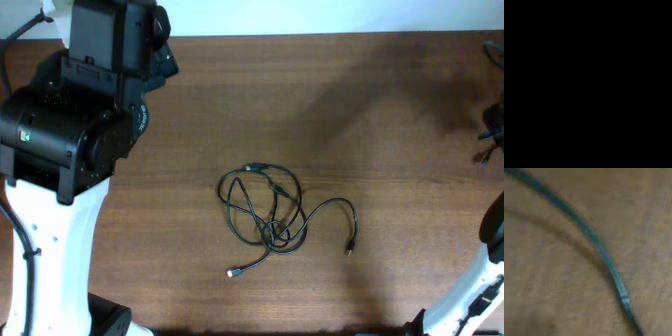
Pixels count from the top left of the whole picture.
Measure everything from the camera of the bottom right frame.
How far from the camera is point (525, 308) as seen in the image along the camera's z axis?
0.582 ft

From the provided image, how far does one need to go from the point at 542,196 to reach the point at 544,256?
4.3 centimetres

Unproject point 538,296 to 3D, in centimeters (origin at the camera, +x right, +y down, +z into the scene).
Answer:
(-3.4, 3.2, 17.6)

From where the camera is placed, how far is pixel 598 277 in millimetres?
168

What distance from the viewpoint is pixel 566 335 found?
16.9 centimetres

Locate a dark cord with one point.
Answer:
(588, 231)

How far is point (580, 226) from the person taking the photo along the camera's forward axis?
175mm

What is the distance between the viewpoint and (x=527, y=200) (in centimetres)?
18.6

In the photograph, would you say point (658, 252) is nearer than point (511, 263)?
Yes

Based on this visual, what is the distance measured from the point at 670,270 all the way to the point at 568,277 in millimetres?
71

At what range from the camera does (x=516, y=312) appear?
17.8 cm

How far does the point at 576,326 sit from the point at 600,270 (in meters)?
0.042

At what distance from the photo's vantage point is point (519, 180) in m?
0.189

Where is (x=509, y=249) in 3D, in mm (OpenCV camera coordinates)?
(-55, -1, 185)

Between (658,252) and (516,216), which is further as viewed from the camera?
(516,216)

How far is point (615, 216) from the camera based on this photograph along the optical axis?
170 mm

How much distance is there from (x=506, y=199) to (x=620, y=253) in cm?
9.2
